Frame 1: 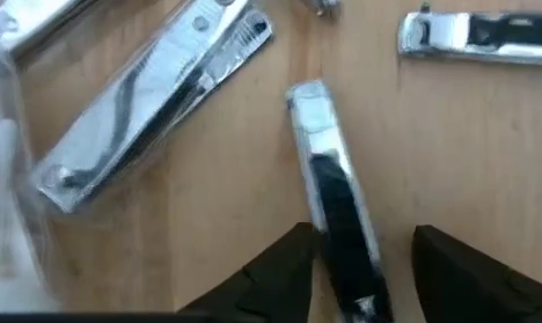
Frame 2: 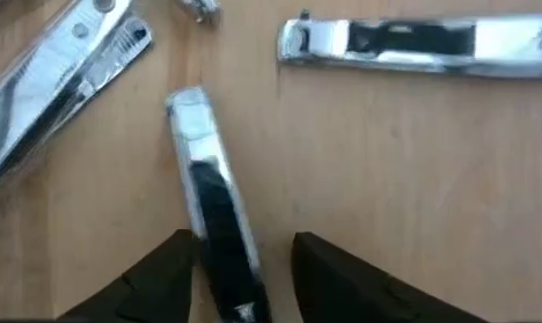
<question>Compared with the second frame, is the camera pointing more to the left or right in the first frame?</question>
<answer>left</answer>
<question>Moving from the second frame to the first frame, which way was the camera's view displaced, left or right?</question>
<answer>left</answer>
